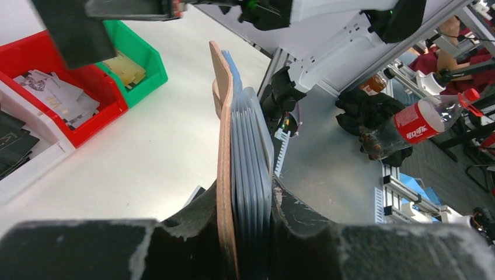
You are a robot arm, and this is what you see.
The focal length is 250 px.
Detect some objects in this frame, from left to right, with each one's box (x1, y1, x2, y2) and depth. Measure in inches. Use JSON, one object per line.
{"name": "red plastic bin", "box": [0, 31, 128, 148], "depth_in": 17.3}
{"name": "white plastic bin", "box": [0, 81, 75, 204], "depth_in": 15.4}
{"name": "black card", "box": [0, 124, 39, 166], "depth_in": 15.4}
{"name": "black card", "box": [0, 111, 26, 130], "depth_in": 15.8}
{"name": "white paper card", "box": [21, 78, 86, 120], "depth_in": 17.5}
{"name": "white paper card", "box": [51, 72, 83, 99], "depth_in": 18.4}
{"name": "white paper card", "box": [76, 93, 100, 112], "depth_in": 18.7}
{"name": "green plastic bin", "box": [96, 20, 168, 108], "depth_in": 21.3}
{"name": "black cloth", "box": [336, 88, 413, 167], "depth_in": 33.6}
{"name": "Coca-Cola plastic bottle", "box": [358, 72, 388, 95], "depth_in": 35.1}
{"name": "Coca-Cola plastic bottle", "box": [360, 89, 482, 160], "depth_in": 26.5}

